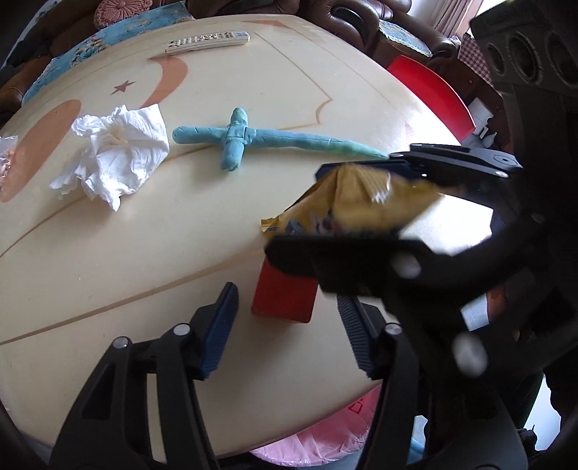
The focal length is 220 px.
Guess how far the spot at pixel (124, 145) is from the lens. [centimetres] Answer: 11.7
Estimate the distance between the camera and the red block near (285, 296). [centimetres] Answer: 10.6
Which is farther out, the wrapper near (358, 206) or the spot at pixel (186, 303)? Answer: spot at pixel (186, 303)
Estimate the camera's range to the spot at pixel (294, 284). [centimetres] Answer: 10.8
